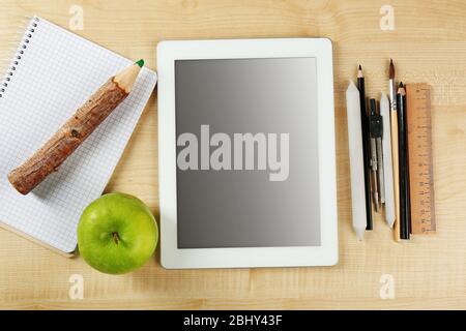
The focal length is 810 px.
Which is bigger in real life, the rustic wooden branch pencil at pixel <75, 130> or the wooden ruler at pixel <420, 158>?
rustic wooden branch pencil
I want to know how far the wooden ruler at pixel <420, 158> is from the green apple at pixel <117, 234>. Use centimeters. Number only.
33.0
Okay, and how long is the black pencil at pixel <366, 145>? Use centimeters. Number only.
17.4
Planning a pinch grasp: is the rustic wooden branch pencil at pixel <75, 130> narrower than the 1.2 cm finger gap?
no
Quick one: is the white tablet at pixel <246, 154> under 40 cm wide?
yes
